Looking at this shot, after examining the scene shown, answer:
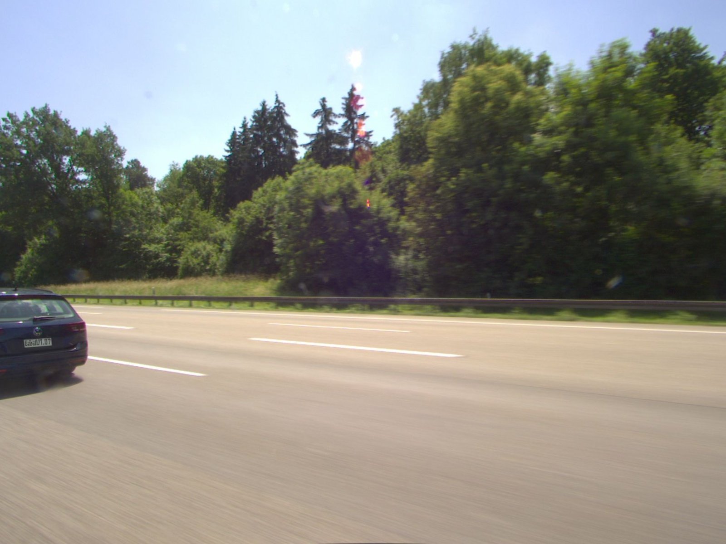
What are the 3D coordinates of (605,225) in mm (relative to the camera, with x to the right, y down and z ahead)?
(12057, -2243, 22007)

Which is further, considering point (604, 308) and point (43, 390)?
point (604, 308)

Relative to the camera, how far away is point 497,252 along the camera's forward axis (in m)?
23.7

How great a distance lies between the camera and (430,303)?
67.5 feet

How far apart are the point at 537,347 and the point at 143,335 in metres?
10.9

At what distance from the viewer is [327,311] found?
23.2m

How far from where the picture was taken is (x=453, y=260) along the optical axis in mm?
25678

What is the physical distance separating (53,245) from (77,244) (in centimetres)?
283

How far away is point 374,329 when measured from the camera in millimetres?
14468

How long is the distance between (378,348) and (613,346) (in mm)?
5508

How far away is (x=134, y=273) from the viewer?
2195 inches

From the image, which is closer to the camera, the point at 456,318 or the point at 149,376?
the point at 149,376

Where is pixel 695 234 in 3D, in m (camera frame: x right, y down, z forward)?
(14.62, -1.60, 19.35)

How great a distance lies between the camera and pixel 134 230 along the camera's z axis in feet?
187

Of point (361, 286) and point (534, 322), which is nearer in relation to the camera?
point (534, 322)

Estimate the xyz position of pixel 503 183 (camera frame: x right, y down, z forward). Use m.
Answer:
(7.24, -4.36, 22.91)

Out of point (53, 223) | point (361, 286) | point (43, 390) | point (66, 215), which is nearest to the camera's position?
point (43, 390)

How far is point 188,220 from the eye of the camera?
57226 mm

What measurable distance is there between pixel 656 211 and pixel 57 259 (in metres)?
69.6

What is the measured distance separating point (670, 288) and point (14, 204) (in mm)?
72858

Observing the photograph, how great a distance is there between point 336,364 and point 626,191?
58.7 ft

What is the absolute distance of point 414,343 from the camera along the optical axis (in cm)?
1117

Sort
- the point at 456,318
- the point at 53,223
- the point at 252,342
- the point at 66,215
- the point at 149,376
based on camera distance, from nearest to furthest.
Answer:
the point at 149,376, the point at 252,342, the point at 456,318, the point at 66,215, the point at 53,223
